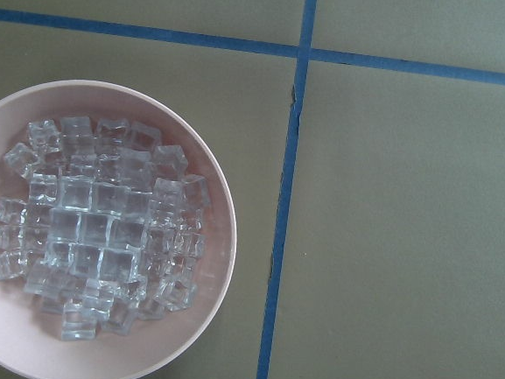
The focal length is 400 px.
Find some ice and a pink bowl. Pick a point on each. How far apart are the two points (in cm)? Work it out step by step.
Ice: pixel (10, 207), depth ≈ 31.6 cm
Pink bowl: pixel (0, 318), depth ≈ 29.7 cm
Difference in the image plane ≈ 8.1 cm
Depth difference = 31.6 - 29.7 = 1.9 cm
Distance = √(difference in the image plane² + depth difference²) = √(8.1² + 1.9²) = 8.3 cm
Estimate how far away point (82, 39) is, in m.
0.35
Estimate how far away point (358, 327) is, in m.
0.37
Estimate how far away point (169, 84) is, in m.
0.36
